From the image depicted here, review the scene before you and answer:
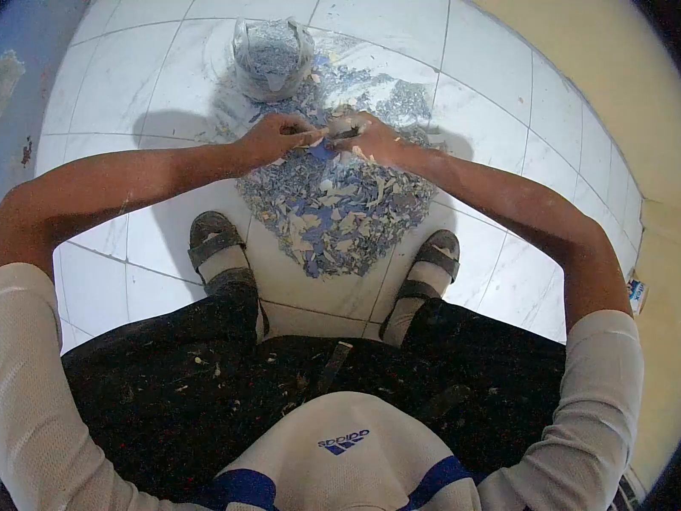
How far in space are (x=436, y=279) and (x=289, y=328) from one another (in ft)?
1.088

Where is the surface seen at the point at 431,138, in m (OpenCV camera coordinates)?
(0.191, -0.240, 0.478)

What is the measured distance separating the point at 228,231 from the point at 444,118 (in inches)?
19.68

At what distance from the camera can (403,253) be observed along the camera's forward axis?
1.780ft

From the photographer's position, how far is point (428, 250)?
1.733ft

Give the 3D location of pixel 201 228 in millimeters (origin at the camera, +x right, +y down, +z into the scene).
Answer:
(-265, -52, 451)

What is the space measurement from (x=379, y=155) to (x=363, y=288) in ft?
0.986

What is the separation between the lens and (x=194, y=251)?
0.461 meters

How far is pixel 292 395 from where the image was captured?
27.5 cm

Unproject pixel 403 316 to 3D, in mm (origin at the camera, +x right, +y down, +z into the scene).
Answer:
(130, 123, 517)

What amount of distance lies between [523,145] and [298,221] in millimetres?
590

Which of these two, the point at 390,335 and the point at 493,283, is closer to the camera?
the point at 390,335

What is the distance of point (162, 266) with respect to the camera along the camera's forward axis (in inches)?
18.67

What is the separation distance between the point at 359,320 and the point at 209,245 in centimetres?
35.7

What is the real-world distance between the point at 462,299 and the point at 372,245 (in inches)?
11.71

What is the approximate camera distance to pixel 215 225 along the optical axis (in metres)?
0.456

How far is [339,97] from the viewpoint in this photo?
0.436 metres

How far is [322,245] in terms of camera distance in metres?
0.501

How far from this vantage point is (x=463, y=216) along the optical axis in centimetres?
54.4
